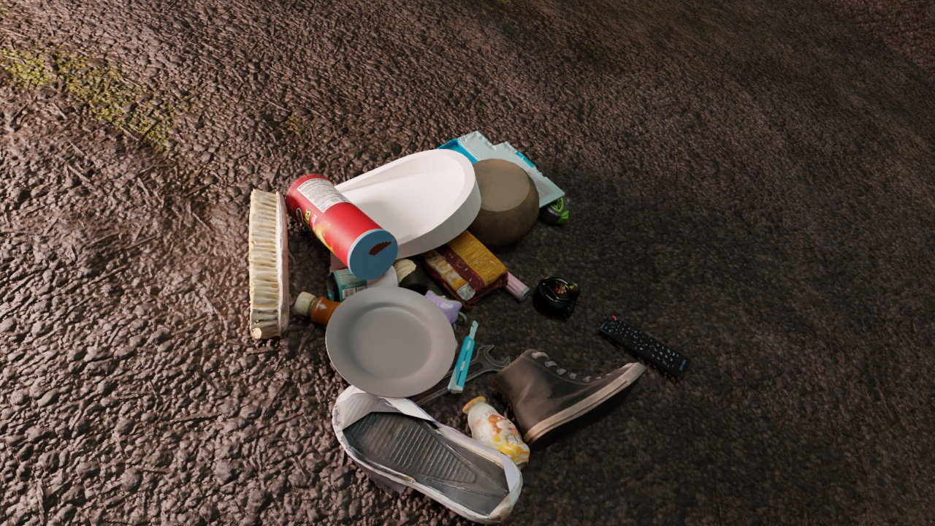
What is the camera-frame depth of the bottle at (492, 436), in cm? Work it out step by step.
Edge pixels: (464, 405), (527, 463)
Real size parallel to the image plane ≈ 11.5 cm
Size in pixels = √((527 − 464)² + (463 − 405)²) = 86 px
Focal length ≈ 670 px
Depth = focal length × real size ÷ size in pixels = 670 × 11.5 ÷ 86 = 89.6 cm
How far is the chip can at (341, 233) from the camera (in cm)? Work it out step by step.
Edge pixels: (296, 180), (388, 269)
Real size parallel to the image plane ≈ 20.0 cm
Size in pixels = √((388 − 296)² + (269 − 180)²) = 128 px
Depth = focal length × real size ÷ size in pixels = 670 × 20.0 ÷ 128 = 104.7 cm
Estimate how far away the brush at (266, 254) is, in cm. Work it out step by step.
Edge pixels: (267, 192), (269, 338)
Real size parallel to the image plane ≈ 21.8 cm
Size in pixels = √((269 − 267)² + (338 − 192)²) = 146 px
Depth = focal length × real size ÷ size in pixels = 670 × 21.8 ÷ 146 = 100.0 cm
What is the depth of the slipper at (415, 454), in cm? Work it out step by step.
Edge pixels: (332, 410), (518, 496)
Real size parallel to the image plane ≈ 26.1 cm
Size in pixels = √((518 − 332)² + (496 − 410)²) = 205 px
Depth = focal length × real size ÷ size in pixels = 670 × 26.1 ÷ 205 = 85.3 cm
